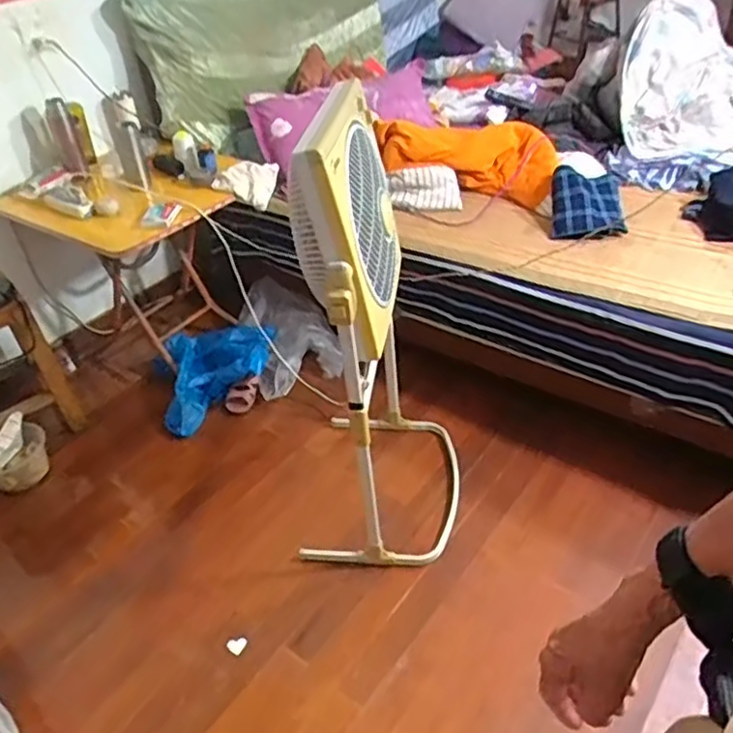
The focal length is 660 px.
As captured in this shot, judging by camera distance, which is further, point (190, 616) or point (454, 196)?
point (454, 196)

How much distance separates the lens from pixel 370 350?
1150mm

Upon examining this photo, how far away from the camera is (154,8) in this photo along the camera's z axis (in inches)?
75.13

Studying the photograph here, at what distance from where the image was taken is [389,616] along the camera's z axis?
1377mm

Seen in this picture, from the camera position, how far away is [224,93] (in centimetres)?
205.2

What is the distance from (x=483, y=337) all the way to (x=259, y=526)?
2.462 ft

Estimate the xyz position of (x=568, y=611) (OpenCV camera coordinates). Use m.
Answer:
(0.413, 0.503, 1.348)

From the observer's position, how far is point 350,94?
3.620 ft

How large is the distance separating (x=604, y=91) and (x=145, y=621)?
1935 mm

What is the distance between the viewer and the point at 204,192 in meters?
1.801

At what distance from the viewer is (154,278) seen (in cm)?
239.9

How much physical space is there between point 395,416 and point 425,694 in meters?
0.718

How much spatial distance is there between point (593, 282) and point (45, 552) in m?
1.734

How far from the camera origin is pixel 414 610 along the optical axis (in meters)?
1.380

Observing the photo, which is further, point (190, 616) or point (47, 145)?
point (47, 145)

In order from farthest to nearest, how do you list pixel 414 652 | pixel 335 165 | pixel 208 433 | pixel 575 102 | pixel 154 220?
pixel 575 102
pixel 208 433
pixel 154 220
pixel 414 652
pixel 335 165

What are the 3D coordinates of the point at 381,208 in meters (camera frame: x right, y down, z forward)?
(0.026, -0.276, 1.149)

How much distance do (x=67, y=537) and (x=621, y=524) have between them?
154.5 centimetres

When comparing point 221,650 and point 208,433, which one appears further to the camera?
point 208,433

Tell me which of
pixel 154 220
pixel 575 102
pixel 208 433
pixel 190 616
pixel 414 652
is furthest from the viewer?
pixel 575 102

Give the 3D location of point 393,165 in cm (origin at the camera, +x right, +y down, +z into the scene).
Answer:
(7.9, -59.3, 194.1)

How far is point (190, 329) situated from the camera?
8.154 ft

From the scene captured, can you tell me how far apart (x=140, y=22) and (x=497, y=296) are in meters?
1.313
